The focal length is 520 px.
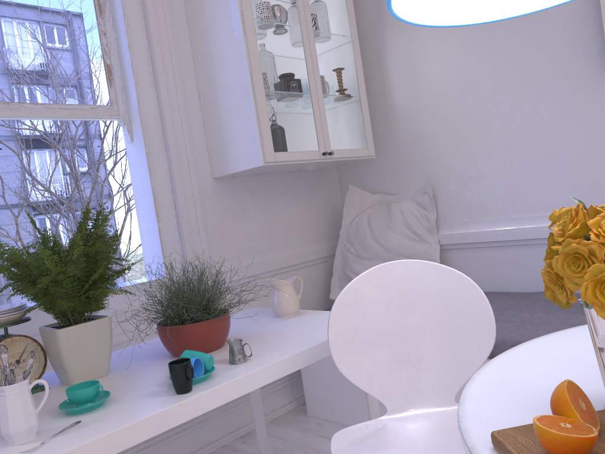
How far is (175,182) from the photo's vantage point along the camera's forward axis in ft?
7.97

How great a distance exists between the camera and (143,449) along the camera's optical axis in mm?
2204

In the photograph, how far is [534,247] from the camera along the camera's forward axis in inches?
96.8

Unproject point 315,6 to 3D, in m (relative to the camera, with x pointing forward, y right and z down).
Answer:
(2.62, 0.07, -1.10)

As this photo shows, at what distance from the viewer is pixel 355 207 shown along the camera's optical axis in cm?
299

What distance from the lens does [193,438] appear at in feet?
7.78

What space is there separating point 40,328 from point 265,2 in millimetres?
1672

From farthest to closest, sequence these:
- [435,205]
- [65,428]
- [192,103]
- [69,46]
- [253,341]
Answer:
1. [435,205]
2. [192,103]
3. [69,46]
4. [253,341]
5. [65,428]

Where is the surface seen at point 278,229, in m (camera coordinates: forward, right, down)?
(2.86, -0.13, 0.01)

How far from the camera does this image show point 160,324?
1610 mm

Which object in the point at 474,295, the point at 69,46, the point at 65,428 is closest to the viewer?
the point at 65,428

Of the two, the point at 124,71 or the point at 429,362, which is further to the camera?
the point at 124,71

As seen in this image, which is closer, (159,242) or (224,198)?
(159,242)

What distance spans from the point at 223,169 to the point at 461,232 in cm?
125

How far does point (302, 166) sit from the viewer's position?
270 centimetres

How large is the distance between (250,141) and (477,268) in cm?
131

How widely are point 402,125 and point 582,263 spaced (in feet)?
7.23

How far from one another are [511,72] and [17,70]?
215cm

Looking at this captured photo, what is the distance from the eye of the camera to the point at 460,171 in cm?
267

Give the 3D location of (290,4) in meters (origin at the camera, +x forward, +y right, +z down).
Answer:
(2.49, -0.06, -1.06)

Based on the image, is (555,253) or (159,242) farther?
(159,242)

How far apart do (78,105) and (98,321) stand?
3.82ft

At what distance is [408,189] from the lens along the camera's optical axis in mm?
2901
